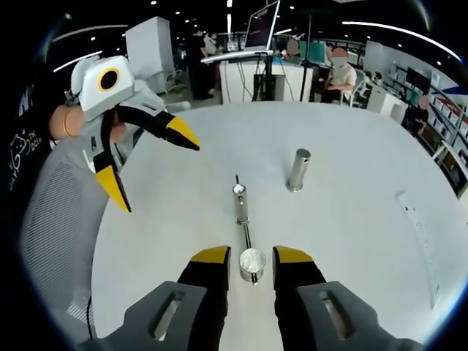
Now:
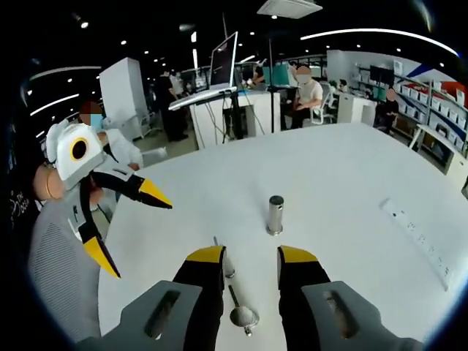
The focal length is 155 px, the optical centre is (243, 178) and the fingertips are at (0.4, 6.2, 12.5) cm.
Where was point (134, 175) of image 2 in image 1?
[164, 111]
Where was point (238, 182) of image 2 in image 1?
[263, 137]
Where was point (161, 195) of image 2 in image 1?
[190, 134]
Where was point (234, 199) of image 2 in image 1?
[258, 152]
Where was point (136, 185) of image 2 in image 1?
[164, 121]
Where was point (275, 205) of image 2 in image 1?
[301, 158]
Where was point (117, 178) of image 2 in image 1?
[145, 112]
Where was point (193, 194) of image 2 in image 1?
[218, 142]
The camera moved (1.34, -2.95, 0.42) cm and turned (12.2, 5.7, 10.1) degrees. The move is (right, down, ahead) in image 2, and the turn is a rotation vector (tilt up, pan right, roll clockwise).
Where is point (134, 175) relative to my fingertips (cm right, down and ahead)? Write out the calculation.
Same point in image 1: (164, 111)
Lens distortion: too large to triangulate
Estimated depth ≈ 17.1 cm
Right of the camera ≈ -14.7 cm
Down from the camera ≈ -0.5 cm
From the fingertips = (right, down, depth) - fingertips = (-14.7, -0.5, 17.1) - (0.4, 6.2, 12.5) = (-15.1, -6.7, 4.6) cm
Would closing now pinch that exact spot? no
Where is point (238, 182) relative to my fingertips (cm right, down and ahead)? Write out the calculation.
Same point in image 1: (263, 137)
Lens distortion: too large to triangulate
Estimated depth ≈ 34.3 cm
Right of the camera = (x - centre x) * depth / focal length = (238 - 243) * 34.3 / 155 = -1.1 cm
Down from the camera = (y - centre y) * depth / focal length = (182 - 178) * 34.3 / 155 = 0.9 cm
From the fingertips = (right, down, depth) - fingertips = (-1.1, 0.9, 34.3) - (0.4, 6.2, 12.5) = (-1.5, -5.3, 21.8) cm
Would closing now pinch that exact spot? no
